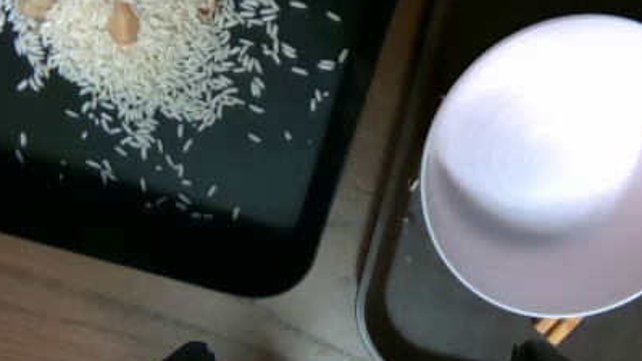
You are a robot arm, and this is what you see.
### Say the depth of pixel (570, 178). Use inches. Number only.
9.2

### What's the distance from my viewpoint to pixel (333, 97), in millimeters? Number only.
236

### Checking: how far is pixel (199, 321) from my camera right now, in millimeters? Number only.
271

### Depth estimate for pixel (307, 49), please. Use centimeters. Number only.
23.1

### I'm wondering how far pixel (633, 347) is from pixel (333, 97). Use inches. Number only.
8.1

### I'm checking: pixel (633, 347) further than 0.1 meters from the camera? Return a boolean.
True

